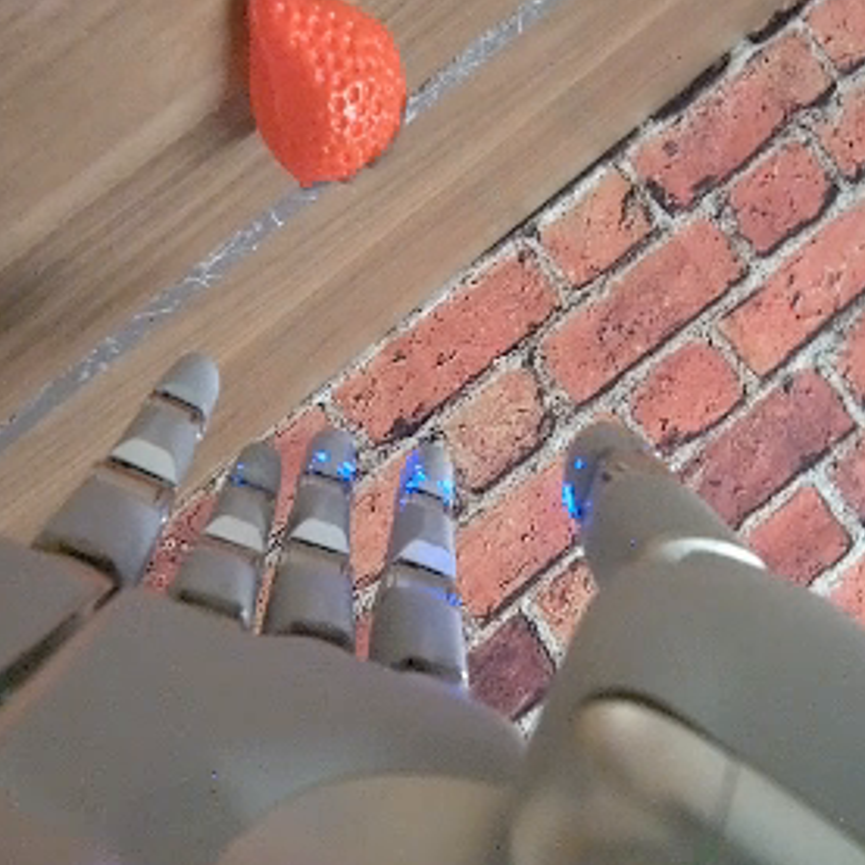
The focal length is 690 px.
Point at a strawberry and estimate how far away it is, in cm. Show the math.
Pixel: (323, 48)
Edges: (250, 84), (400, 78)
Size in the image = √((400 - 250)² + (84 - 78)²) = 150 px
Real size ≈ 3.9 cm
Depth = focal length × real size / size in the image = 690 × 3.9 / 150 = 17.9 cm
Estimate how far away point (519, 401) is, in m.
0.532
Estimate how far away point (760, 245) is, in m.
0.555
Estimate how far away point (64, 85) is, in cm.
15.4
